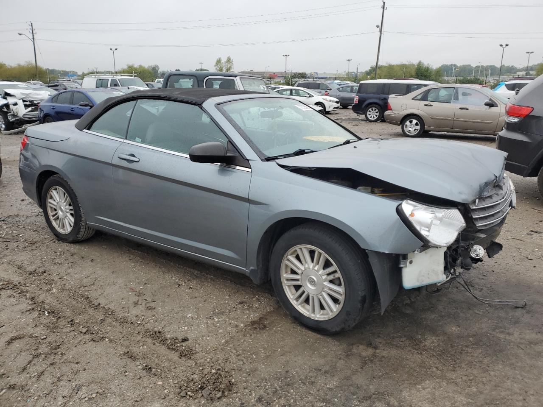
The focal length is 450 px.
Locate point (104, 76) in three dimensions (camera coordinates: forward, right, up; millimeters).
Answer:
(20609, -7543, 5756)

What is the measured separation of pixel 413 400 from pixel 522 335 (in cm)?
113

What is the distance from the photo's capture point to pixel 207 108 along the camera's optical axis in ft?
12.2

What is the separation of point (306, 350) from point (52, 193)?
3.33m

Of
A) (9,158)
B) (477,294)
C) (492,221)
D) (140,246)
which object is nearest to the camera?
(492,221)

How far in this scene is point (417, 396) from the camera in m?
2.54

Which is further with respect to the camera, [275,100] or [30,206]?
[30,206]

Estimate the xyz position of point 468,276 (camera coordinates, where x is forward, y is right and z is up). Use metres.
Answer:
(4.09, 1.78, -0.65)

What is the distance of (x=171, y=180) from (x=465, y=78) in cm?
6569

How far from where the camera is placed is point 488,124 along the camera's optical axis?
40.3ft

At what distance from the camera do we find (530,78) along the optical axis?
21906 millimetres

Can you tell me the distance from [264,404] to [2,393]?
1528mm

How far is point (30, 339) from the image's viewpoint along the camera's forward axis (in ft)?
10.5

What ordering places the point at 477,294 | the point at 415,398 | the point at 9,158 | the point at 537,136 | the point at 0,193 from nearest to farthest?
the point at 415,398 < the point at 477,294 < the point at 537,136 < the point at 0,193 < the point at 9,158

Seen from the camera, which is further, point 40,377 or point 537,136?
point 537,136

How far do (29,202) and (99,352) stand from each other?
468 centimetres

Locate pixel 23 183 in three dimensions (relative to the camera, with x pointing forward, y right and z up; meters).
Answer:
(5.17, -2.82, 0.23)

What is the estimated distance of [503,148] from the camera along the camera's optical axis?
634cm

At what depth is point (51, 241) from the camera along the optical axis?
509 cm

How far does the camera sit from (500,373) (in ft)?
8.89

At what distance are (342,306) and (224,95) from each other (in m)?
2.09

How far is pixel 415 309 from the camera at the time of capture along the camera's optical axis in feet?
11.6

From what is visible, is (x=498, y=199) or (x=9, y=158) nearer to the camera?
(x=498, y=199)
